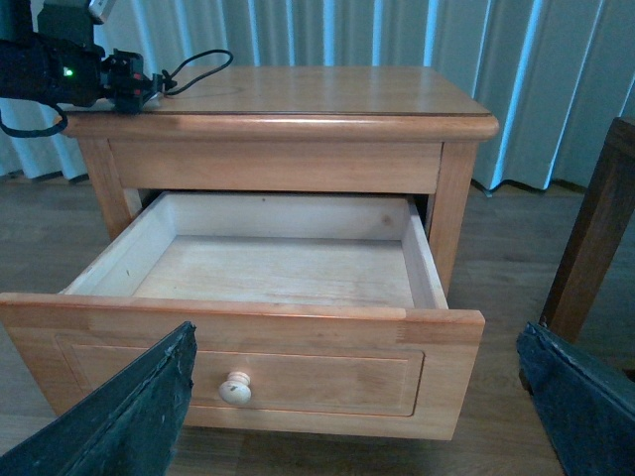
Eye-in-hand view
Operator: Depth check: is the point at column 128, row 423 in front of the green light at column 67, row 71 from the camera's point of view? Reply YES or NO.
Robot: YES
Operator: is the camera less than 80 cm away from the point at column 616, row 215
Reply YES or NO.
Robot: YES
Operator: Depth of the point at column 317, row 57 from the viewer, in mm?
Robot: Close to 1215 mm.
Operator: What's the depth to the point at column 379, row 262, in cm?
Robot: 52.4 cm or so.
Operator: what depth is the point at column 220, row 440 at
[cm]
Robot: Approximately 62.9 cm.
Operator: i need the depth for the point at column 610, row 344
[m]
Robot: It's about 0.778 m away.
